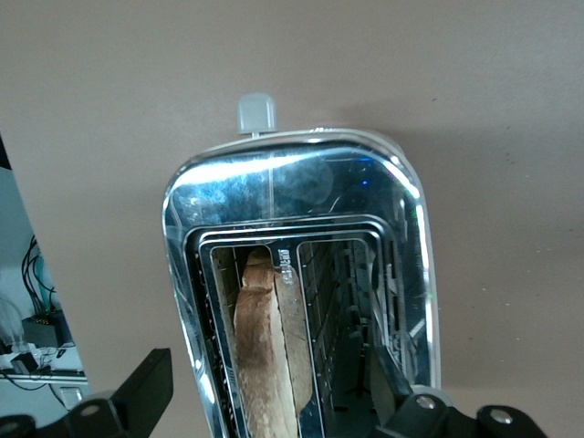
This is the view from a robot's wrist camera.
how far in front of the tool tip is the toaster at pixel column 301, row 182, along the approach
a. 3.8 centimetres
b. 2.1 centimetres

b.

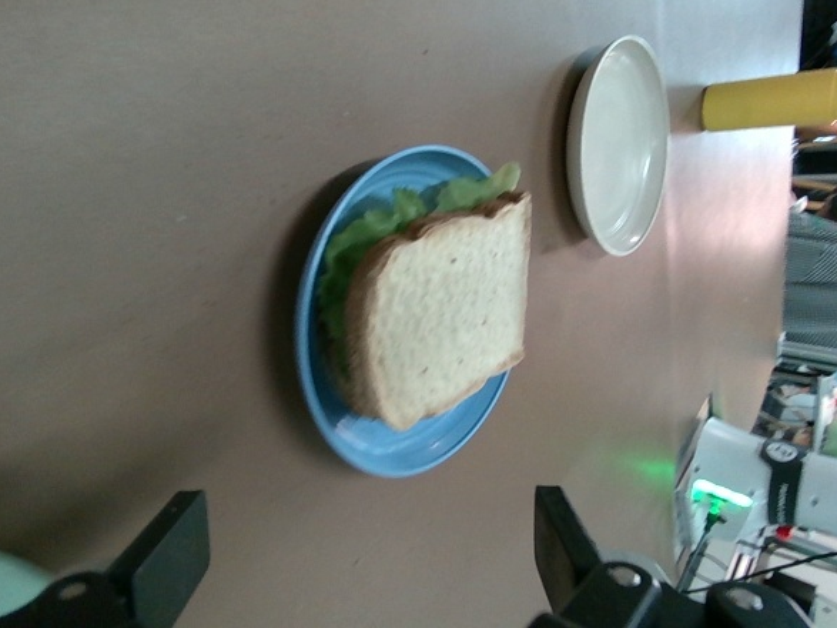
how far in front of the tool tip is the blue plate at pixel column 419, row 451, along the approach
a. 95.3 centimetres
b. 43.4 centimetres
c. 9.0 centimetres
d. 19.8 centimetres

d.

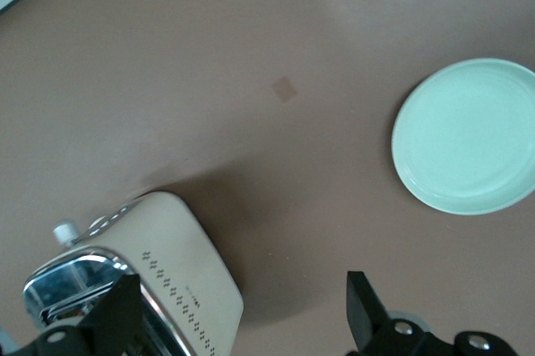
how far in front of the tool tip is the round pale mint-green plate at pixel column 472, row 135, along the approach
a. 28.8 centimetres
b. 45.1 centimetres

a.

